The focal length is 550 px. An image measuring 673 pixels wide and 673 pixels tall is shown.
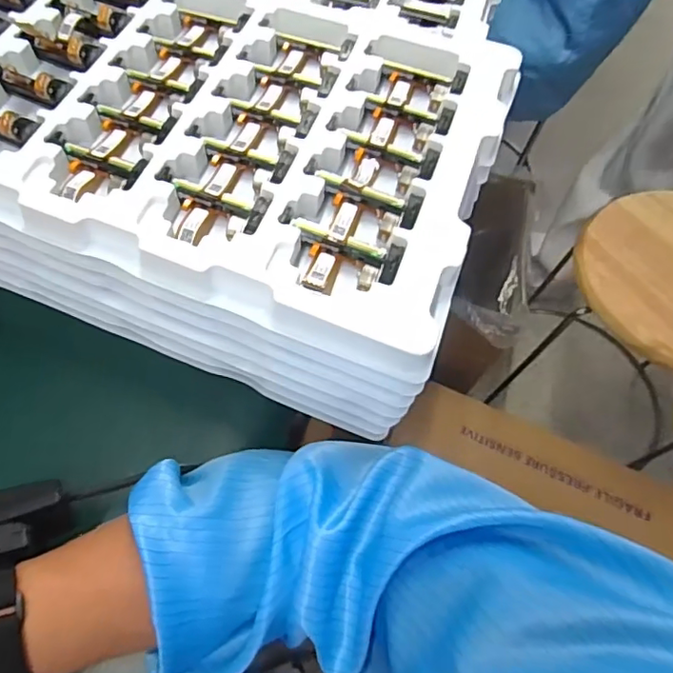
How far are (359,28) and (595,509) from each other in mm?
771

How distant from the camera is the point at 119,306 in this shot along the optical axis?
0.346m

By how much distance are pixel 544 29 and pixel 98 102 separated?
2.751ft

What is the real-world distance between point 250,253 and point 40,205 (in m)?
0.123

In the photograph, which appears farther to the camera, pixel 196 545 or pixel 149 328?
pixel 149 328

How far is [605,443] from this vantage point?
123.7 cm

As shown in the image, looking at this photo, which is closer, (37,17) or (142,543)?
(142,543)

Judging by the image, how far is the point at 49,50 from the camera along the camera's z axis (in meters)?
0.337

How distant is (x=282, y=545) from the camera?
0.281 meters

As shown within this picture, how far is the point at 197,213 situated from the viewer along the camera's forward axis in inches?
11.82

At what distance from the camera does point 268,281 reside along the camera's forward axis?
277 mm

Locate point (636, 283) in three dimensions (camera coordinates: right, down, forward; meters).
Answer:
(0.394, -0.080, 0.830)

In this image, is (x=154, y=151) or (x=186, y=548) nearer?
(x=186, y=548)

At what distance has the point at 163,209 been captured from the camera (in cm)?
29.1

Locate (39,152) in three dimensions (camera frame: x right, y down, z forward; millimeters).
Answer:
(-178, -110, 293)

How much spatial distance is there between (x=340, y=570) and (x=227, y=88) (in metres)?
0.292

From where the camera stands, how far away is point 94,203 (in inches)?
11.27

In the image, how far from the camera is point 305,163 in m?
0.313

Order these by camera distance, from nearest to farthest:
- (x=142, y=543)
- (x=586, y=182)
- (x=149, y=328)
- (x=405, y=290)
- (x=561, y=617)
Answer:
(x=561, y=617), (x=142, y=543), (x=405, y=290), (x=149, y=328), (x=586, y=182)

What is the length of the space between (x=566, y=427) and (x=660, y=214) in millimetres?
497

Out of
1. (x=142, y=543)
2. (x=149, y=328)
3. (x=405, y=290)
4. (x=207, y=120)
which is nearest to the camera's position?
(x=142, y=543)

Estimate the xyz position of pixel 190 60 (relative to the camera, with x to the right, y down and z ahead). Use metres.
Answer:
(-0.104, -0.195, 0.358)

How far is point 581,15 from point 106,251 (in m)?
0.891
